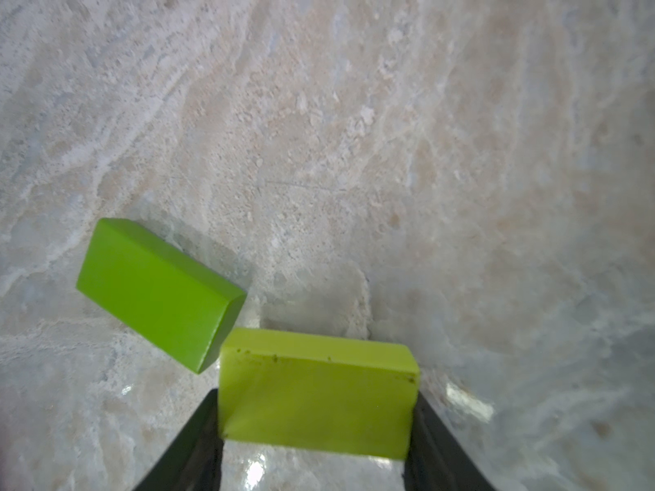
> At what distance from the camera does the point at <422, 156> appear?
A. 97 millimetres B. 47 millimetres
A
> Checking: how far is the green block at pixel <158, 293> from my camera right now?
A. 215 millimetres B. 98 millimetres
B
> From where this photo was taken, how far away is the lime-yellow block at pixel <317, 395>?
A. 103 millimetres B. 52 millimetres C. 74 millimetres
C
> i need the depth for the point at <237, 210>
A. 476 millimetres B. 51 millimetres C. 227 millimetres D. 108 millimetres
D
> Guess how far the point at <641, 440> is from the lens.
A. 37 millimetres B. 58 millimetres C. 24 millimetres D. 91 millimetres
D
> From the camera, how far is the point at <631, 311>?
A. 90 millimetres B. 20 millimetres C. 10 millimetres D. 43 millimetres
A
